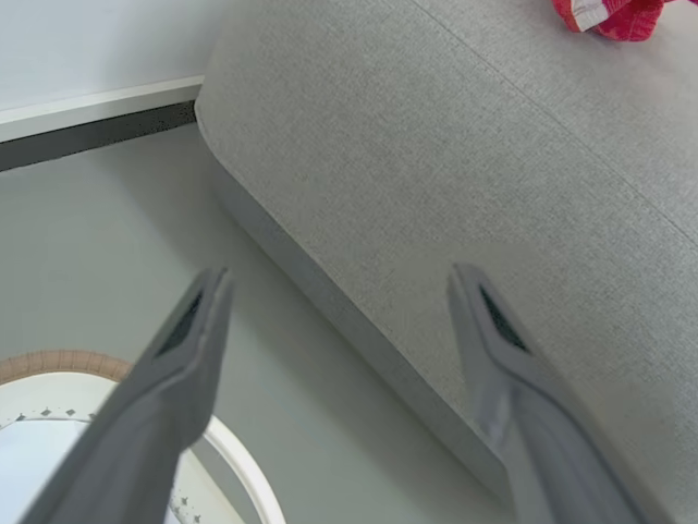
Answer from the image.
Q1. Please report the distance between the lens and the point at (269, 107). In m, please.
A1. 0.445 m.

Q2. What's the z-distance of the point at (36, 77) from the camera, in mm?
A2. 467 mm.

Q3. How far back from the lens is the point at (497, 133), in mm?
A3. 362 mm.

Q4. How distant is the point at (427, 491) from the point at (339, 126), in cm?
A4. 35.1 cm.

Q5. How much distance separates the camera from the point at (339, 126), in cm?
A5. 41.2 cm.

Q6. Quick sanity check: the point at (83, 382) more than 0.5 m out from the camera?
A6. No.

